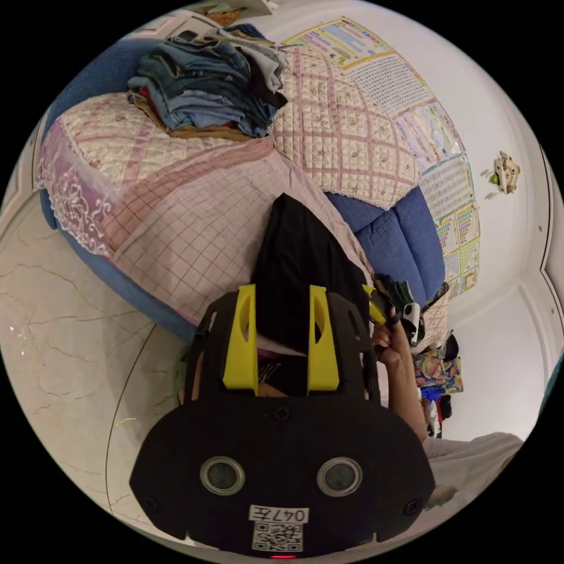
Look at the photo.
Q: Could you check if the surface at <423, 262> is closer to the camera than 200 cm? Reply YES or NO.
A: YES
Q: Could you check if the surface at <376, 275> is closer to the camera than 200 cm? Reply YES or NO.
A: YES
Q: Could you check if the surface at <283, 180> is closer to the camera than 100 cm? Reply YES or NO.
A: YES
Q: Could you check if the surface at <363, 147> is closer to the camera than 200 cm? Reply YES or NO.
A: YES
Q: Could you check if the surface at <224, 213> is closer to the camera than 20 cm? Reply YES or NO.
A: NO
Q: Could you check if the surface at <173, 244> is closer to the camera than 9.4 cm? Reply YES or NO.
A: NO
